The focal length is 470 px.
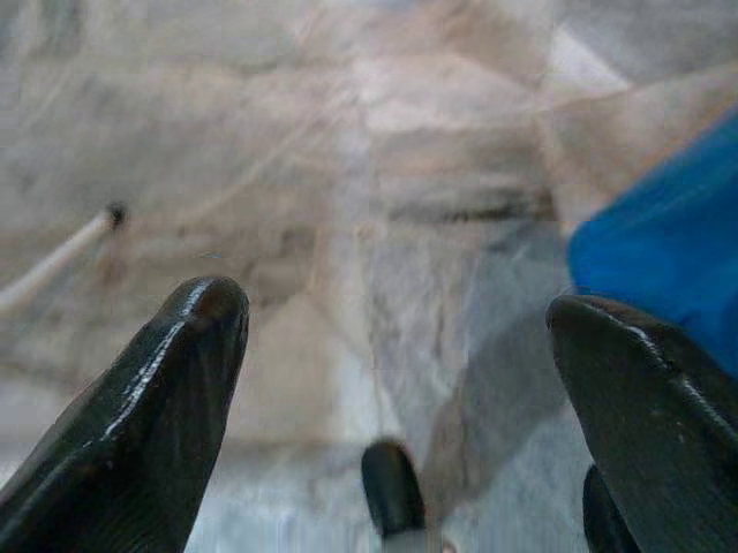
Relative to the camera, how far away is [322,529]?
1.902 feet

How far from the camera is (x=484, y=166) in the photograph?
728 mm

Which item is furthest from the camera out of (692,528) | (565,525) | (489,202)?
(489,202)

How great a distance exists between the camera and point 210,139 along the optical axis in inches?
29.79

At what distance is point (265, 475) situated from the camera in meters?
0.60

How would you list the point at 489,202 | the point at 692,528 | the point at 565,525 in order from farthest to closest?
the point at 489,202 → the point at 565,525 → the point at 692,528

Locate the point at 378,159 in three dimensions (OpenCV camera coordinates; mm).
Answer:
(12, -182, 733)

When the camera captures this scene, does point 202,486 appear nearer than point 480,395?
Yes

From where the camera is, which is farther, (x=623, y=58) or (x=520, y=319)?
(x=623, y=58)

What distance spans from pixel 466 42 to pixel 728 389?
85.6cm

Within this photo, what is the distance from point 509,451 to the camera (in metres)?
0.60

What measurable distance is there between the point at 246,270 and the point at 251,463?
0.27 m

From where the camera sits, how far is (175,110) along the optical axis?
77.6 centimetres

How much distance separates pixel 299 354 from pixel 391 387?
13.6 cm

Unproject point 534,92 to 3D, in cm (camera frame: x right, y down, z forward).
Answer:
(27.6, -30.6, 77.4)

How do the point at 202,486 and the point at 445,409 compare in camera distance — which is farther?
the point at 445,409

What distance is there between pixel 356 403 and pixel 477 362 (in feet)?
0.58

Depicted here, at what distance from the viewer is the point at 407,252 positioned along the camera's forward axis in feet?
2.24

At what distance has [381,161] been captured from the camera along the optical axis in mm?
731

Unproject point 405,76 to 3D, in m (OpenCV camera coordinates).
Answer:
(0.058, -0.335, 0.780)

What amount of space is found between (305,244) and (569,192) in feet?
1.37

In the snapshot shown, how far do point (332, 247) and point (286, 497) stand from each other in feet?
1.14

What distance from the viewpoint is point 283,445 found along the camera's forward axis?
608 mm
